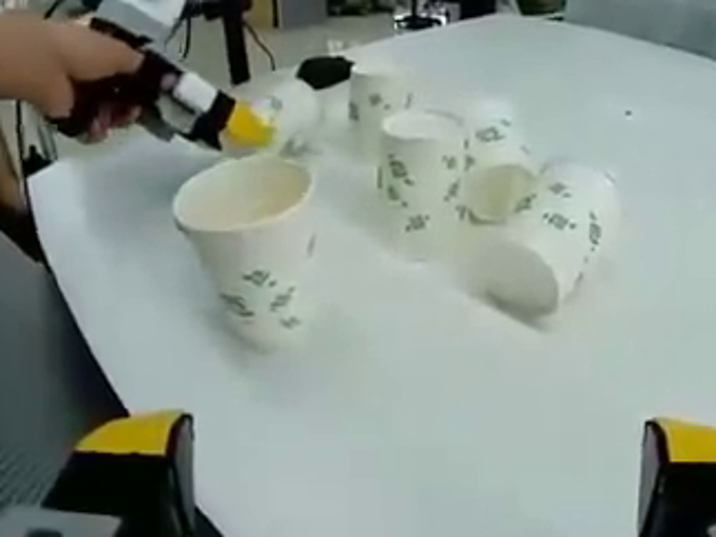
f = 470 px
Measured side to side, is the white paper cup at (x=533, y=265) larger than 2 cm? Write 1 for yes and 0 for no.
1
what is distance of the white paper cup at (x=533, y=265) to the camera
The camera is 24.5 cm from the white paper cup at (x=533, y=265).
